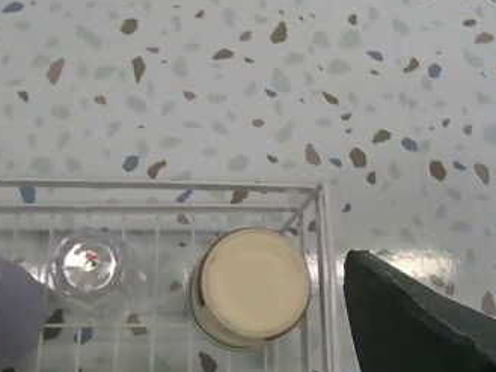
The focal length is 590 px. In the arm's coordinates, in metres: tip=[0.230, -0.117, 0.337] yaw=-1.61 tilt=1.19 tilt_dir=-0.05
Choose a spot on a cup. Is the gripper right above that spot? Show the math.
Cup: at (249, 288)
Spot straight below the gripper: (171, 345)
Offset right in the image ≈ 0.045 m
Offset up in the image ≈ 0.025 m
Image right, in the arm's axes = (cos(yaw), sin(yaw)) = (cos(-1.61), sin(-1.61)) = (-0.039, -0.999)
Image up, in the arm's axes = (-sin(yaw), cos(yaw)) = (0.999, -0.039)
Move = offset right × image right + offset up × image up = 0.045 × (-0.039, -0.999) + 0.025 × (0.999, -0.039) = (0.023, -0.046) m
Target = tip + move = (0.230, -0.117) + (0.023, -0.046) = (0.253, -0.163) m
Distance to move = √(0.023² + (-0.046)²) = 0.051 m
Lined up (within 0.02 m)? 0.051 ≥ 0.02, so no
